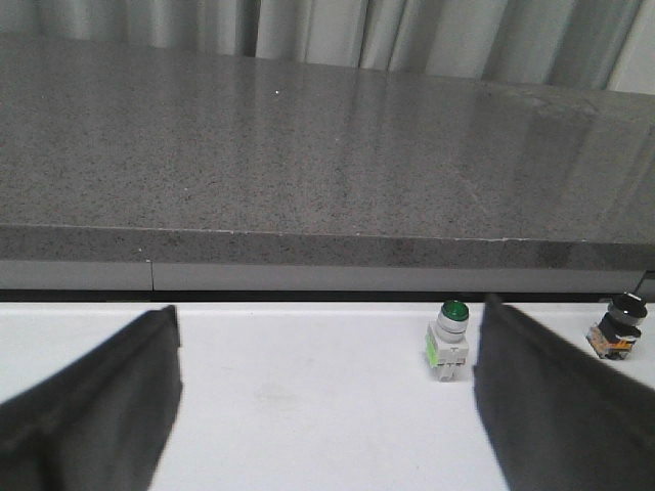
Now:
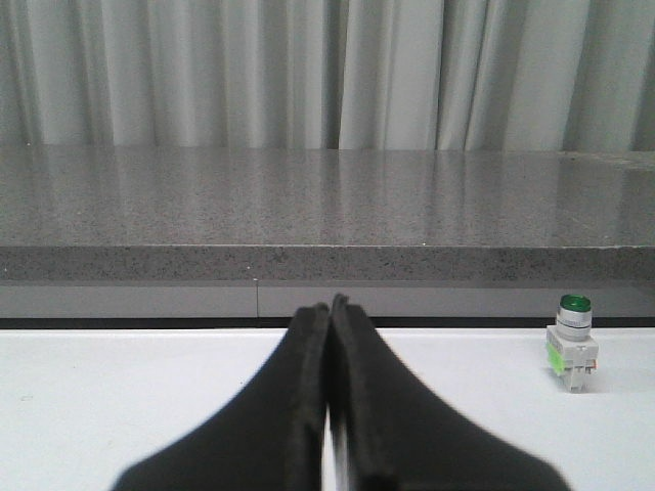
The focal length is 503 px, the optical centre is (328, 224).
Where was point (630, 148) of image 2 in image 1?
[547, 79]
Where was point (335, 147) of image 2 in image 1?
[251, 54]
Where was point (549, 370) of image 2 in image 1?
[425, 356]
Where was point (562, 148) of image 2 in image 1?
[483, 75]
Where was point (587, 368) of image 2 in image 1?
[458, 364]
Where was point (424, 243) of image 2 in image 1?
[325, 231]
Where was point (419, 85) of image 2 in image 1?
out of view
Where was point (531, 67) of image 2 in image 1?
out of view
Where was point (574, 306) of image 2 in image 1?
[453, 315]
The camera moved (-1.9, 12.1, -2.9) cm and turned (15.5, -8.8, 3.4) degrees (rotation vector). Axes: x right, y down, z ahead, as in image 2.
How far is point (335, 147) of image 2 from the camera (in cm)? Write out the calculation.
Match in image 1: (251, 54)
Lens distortion: small
Corrected for the turn = (251, 54) rotated by (-15.5, 8.8, -3.4) degrees = (326, 200)
Disparity in y = 200 - 147 = 53 px
Pixels from centre = 200 - 224 = -24 px
Depth = (focal length * move down - pixels from centre * move ahead) / disparity = (503 * 12.1 - (-24) * (-2.9)) / 53 = (6086.3 - 69.6) / 53 = 6016.7 / 53 = 113.5 cm
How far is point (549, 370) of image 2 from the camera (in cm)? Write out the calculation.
Match in image 1: (425, 356)
Lens distortion: small
Corrected for the turn = (425, 356) rotated by (-15.5, 8.8, -3.4) degrees = (540, 518)
Disparity in y = 518 - 370 = 148 px
Pixels from centre = 518 - 224 = 294 px
Depth = (focal length * move down - pixels from centre * move ahead) / disparity = (503 * 12.1 - 294 * (-2.9)) / 148 = (6086.3 - (-852.6)) / 148 = 6938.9 / 148 = 46.9 cm
